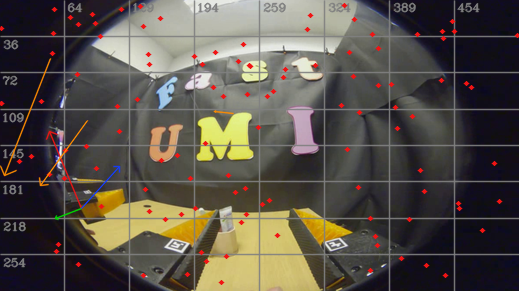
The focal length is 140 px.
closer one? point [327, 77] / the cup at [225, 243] The cup at [225, 243]
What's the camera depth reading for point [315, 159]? Roughly 663 millimeters
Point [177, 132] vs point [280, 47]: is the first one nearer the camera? Yep
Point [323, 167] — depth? Roughly 650 millimeters
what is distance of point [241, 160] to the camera Roughly 716 millimeters
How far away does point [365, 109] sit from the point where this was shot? Roughly 639 millimeters
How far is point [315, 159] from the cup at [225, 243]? Roughly 581 millimeters
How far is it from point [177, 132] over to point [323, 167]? Roughly 933 millimeters
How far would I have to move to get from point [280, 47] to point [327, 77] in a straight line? Roughly 703 millimeters
